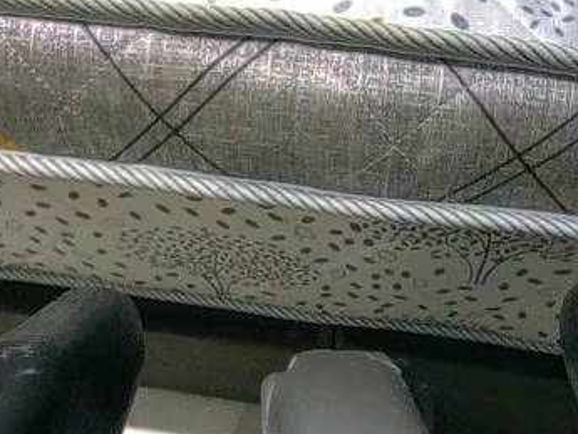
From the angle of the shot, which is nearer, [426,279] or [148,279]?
[426,279]

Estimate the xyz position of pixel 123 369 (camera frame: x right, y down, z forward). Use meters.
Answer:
(-0.023, 0.021, 0.092)

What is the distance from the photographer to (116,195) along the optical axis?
33.5 cm

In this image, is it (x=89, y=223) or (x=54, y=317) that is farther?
(x=89, y=223)

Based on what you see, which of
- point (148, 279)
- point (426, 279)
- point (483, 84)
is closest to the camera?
point (483, 84)

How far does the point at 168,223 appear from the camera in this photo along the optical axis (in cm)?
35.1

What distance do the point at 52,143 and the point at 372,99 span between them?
0.15 metres

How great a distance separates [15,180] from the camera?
0.34 meters

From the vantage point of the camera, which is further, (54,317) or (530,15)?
(530,15)

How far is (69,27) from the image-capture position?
11.45 inches

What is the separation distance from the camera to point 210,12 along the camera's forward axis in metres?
0.28

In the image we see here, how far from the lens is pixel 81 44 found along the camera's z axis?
29.0 cm

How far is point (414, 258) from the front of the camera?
33.8 centimetres

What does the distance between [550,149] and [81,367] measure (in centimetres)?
23.5

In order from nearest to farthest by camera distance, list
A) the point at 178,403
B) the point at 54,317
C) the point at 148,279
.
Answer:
1. the point at 54,317
2. the point at 148,279
3. the point at 178,403

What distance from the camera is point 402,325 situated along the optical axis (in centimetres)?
41.5

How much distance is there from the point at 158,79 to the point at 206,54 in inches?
0.90

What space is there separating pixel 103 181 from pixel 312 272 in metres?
0.12

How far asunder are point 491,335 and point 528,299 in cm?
6.0

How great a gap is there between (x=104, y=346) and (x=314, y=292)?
12.35 inches

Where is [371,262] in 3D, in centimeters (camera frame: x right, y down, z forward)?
(4.2, 2.4, 34.9)

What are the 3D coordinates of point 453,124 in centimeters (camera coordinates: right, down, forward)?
(6.5, -3.6, 26.9)

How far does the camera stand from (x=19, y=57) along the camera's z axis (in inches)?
11.67
